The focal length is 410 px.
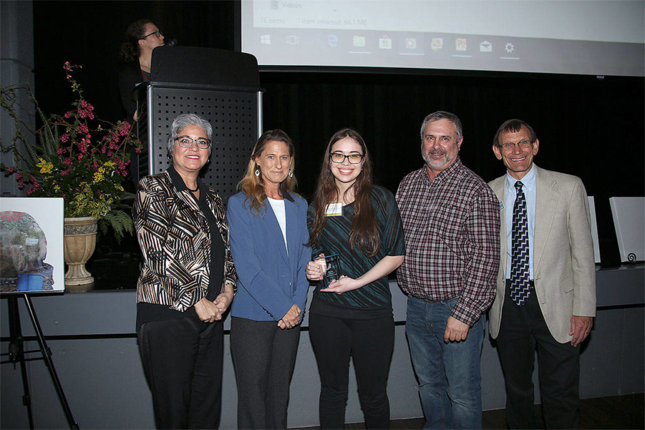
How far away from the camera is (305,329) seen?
230cm

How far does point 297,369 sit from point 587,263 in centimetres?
159

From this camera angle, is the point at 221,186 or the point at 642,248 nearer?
the point at 221,186

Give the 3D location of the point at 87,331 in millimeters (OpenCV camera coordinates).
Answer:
(-1154, 573, 1989)

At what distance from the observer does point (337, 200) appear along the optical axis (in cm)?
171

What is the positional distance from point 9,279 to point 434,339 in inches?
75.1

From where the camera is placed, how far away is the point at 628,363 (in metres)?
2.72

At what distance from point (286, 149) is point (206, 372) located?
37.7 inches

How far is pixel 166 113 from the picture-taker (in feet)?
6.44

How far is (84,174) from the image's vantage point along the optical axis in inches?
83.0

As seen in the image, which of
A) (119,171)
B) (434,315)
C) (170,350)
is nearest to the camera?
(170,350)

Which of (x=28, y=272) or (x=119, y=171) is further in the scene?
(x=119, y=171)

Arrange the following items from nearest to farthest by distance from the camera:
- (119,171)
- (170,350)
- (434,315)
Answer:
(170,350)
(434,315)
(119,171)

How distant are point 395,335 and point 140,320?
1514 millimetres

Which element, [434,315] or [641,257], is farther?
[641,257]

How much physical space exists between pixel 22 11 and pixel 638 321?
16.6 feet

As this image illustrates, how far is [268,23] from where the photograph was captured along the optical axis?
2.77 metres

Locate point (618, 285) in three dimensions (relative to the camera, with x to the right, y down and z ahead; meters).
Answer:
(1.78, 0.43, 2.44)

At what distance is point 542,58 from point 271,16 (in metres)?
2.02

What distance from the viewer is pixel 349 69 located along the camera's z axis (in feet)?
9.44

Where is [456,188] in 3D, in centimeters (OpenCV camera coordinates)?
(58, -12, 175)

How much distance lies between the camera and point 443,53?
2951 mm

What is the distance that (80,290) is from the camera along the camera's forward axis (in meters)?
2.01
